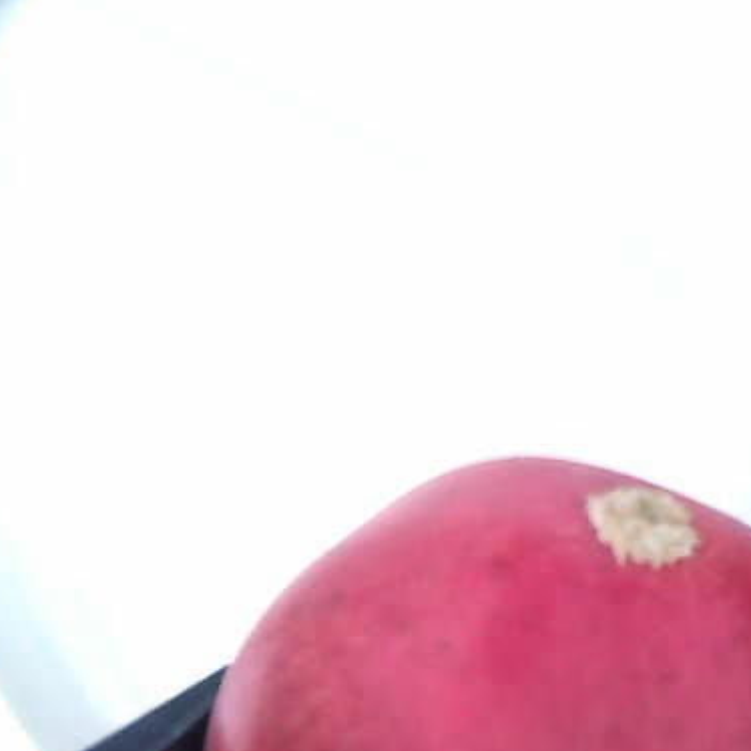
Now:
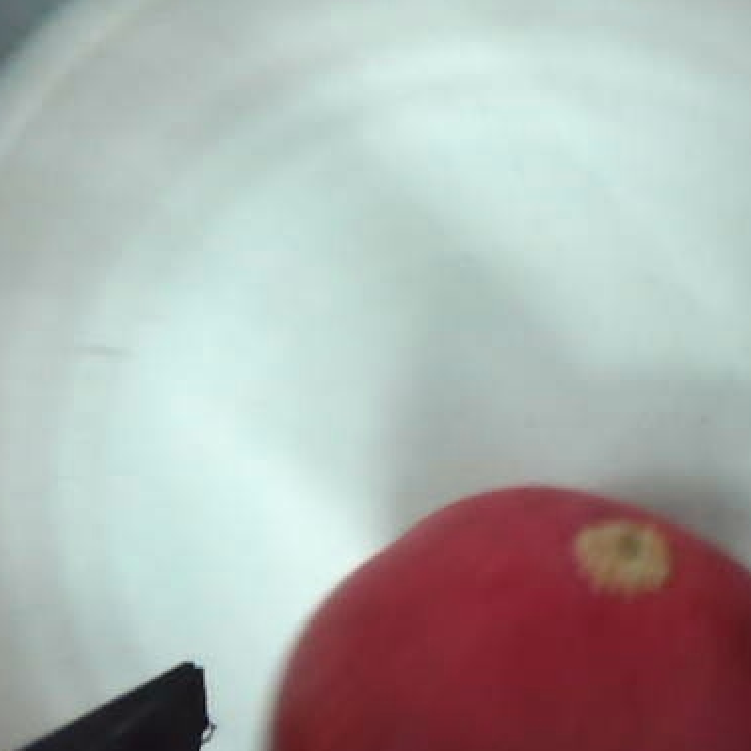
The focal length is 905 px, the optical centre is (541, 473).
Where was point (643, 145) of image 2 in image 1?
[536, 69]
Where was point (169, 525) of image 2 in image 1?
[145, 468]
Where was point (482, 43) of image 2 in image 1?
out of view
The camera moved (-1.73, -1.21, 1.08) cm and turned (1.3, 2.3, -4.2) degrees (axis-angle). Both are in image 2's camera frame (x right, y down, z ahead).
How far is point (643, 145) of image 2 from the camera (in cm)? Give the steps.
Same point in image 1: (536, 69)
Lens distortion: small
Without the rotation = (536, 69) rotated by (-1.3, -2.3, 4.2) degrees = (528, 93)
Disparity in x = 528 - 643 = -115 px
Pixels from centre = 528 - 541 = -13 px
Depth = (focal length * move right - pixels from centre * move ahead) / disparity = (905 * (-1.73) - (-13) * 1.08) / (-115) = (-1565.65 - (-14.04)) / (-115) = -1551.61 / (-115) = 13.5 cm
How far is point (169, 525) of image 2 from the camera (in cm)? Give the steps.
Same point in image 1: (145, 468)
Lens distortion: small
Without the rotation = (145, 468) rotated by (-1.3, -2.3, 4.2) degrees = (102, 458)
Disparity in x = 102 - 169 = -67 px
Pixels from centre = 102 - 541 = -439 px
Depth = (focal length * move right - pixels from centre * move ahead) / disparity = (905 * (-1.73) - (-439) * 1.08) / (-67) = (-1565.65 - (-474.12)) / (-67) = -1091.53 / (-67) = 16.3 cm
